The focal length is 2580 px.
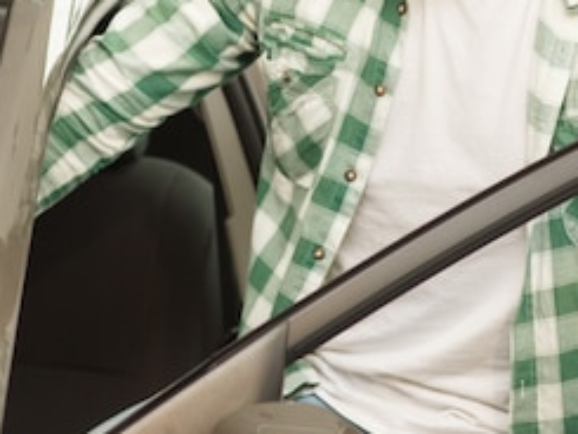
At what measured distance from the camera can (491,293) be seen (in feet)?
7.69

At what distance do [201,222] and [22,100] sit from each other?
0.66 metres

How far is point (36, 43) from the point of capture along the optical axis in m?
2.16

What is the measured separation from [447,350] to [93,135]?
0.40 meters

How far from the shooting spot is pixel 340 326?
6.32 feet

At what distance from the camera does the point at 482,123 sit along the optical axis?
2387 mm

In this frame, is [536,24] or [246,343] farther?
[536,24]

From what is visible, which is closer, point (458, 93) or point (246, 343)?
point (246, 343)

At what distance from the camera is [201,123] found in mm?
2804

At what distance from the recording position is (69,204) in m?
2.73

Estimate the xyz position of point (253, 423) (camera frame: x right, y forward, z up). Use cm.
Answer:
(-2, 181, -14)

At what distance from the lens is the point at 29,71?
2129 millimetres

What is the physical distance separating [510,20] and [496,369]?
328 mm

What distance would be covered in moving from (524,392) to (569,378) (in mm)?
43

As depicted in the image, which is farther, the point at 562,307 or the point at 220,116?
the point at 220,116

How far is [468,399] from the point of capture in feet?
7.80

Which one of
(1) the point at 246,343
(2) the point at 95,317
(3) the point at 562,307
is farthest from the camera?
(2) the point at 95,317

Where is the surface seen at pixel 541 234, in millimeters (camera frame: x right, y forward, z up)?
(224, 2281, -16)

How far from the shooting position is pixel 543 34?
237 centimetres

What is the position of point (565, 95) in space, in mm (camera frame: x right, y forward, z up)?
(253, 2358, 111)

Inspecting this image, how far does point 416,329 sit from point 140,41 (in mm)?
390

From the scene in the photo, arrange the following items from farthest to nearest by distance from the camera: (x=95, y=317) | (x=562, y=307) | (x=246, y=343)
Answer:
(x=95, y=317)
(x=562, y=307)
(x=246, y=343)

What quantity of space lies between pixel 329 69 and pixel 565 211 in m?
0.30
